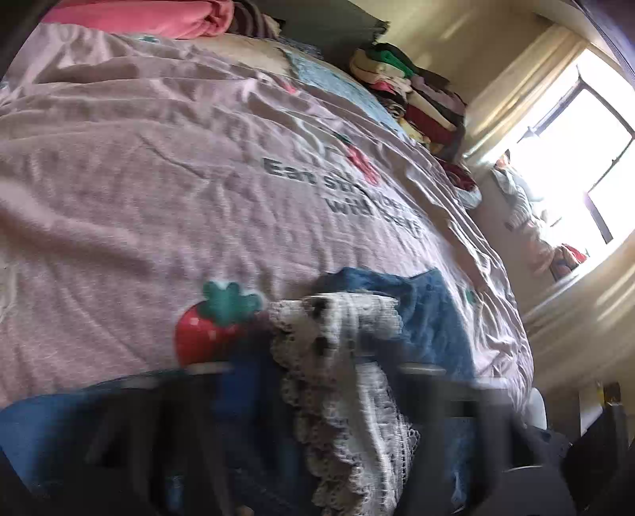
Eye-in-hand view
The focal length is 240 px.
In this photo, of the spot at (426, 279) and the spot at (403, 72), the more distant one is the spot at (403, 72).
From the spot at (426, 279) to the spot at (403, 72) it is 1786 mm.
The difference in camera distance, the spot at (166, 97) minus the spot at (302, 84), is -294 mm.
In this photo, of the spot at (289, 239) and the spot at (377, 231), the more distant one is the spot at (377, 231).
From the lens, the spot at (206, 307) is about 115 mm away.
